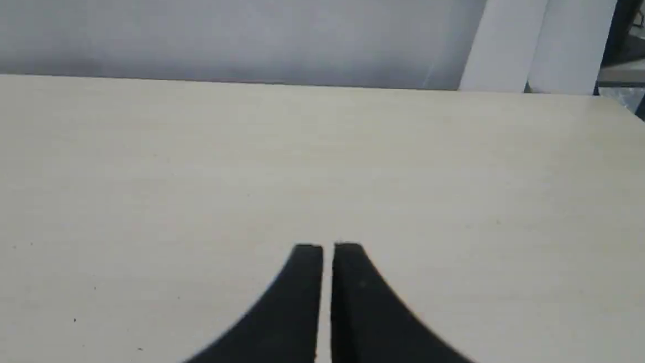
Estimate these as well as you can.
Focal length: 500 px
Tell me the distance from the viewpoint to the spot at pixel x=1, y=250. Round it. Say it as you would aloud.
Thirty-eight centimetres.

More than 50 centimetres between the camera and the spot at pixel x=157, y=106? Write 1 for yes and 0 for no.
1

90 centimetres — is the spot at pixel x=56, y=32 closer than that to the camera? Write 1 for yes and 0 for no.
1

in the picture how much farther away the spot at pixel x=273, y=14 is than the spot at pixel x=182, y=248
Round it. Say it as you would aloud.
Thirty centimetres.

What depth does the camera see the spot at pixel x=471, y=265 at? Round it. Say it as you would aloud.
Forty-two centimetres.

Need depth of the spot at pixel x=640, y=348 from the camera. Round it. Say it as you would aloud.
Thirty-six centimetres.

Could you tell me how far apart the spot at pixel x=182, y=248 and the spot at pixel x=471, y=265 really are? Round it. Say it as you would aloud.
Twenty-four centimetres.

